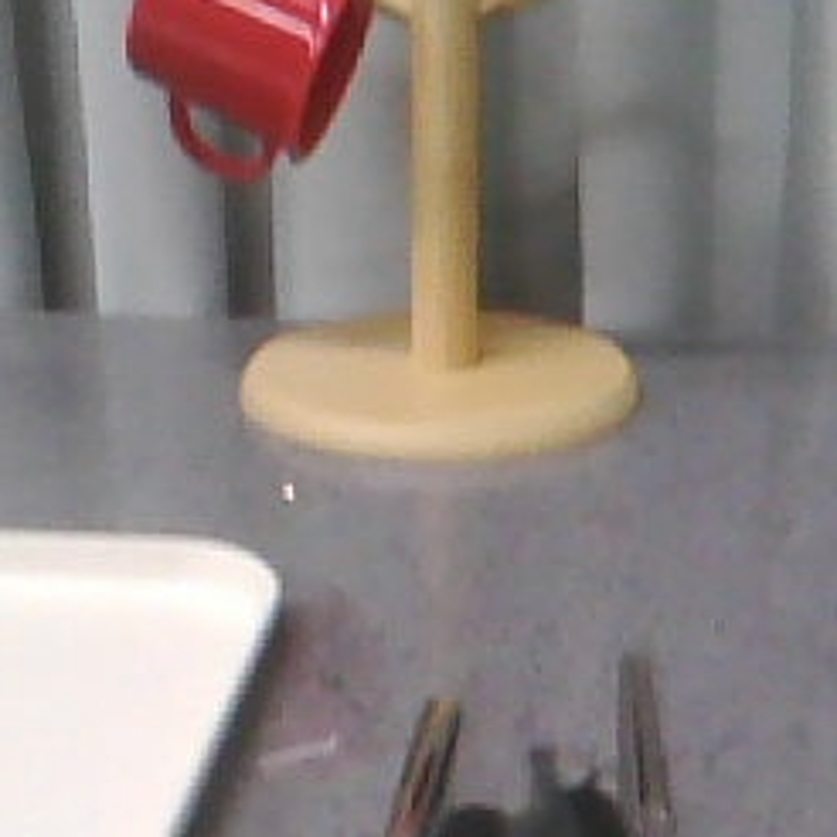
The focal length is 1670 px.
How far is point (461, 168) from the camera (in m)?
0.602
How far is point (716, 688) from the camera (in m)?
0.419
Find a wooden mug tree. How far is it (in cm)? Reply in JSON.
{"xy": [440, 375], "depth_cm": 62.1}
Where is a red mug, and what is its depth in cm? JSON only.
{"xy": [253, 15], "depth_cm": 55.6}
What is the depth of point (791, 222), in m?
0.705
